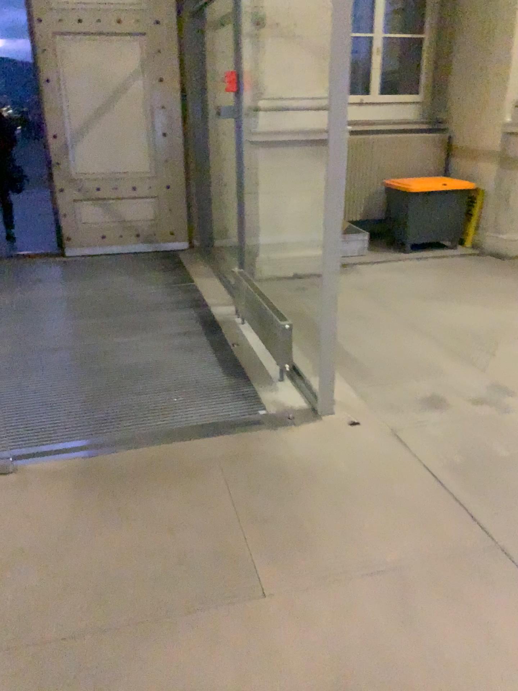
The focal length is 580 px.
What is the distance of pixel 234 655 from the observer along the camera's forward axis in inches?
67.2

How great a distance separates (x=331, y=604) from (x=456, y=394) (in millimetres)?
1704

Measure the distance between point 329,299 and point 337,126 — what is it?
2.06 meters

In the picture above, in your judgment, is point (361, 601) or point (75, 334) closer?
point (361, 601)

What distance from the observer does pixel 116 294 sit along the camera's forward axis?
4922mm

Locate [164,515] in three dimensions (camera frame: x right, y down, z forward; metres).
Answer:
(-0.37, 0.71, 2.29)

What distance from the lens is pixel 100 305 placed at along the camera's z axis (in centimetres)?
467

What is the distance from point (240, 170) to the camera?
4.32 meters

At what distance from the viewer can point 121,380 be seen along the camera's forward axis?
11.2ft

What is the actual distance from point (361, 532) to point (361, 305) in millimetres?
2686

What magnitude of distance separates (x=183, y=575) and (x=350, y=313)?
2844 millimetres

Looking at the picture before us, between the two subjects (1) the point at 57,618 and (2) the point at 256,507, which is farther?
(2) the point at 256,507

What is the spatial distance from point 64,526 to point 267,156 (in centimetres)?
368

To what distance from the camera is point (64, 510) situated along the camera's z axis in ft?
7.62

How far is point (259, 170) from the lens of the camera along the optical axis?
4.99 meters

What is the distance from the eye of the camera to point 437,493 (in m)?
2.41

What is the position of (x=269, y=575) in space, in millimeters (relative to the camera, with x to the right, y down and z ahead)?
(41, 823, 1998)

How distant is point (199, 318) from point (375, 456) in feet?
6.89

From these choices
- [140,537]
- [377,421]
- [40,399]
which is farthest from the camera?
[40,399]

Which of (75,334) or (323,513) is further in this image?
(75,334)

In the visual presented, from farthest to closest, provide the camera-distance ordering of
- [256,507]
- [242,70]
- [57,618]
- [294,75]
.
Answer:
[294,75] → [242,70] → [256,507] → [57,618]

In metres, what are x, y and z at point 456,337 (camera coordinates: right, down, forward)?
(1.38, 0.00, 4.00)

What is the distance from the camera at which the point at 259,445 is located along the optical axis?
2.77m
